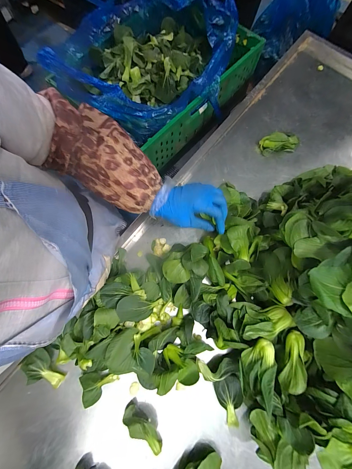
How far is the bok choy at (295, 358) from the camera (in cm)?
36.2
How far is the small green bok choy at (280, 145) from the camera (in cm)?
52.9
